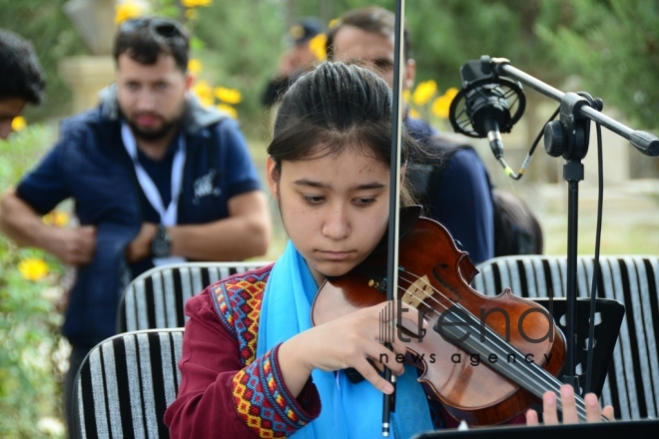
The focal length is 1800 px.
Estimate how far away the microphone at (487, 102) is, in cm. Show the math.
Edges: (486, 55), (486, 137)
Actual span parallel to the image plane ~ 17.3 cm
Span in the image = 137 - 55 = 82 px
Distance from the camera = focal length * actual span / span in the image = 1800 * 17.3 / 82 = 379.8 cm
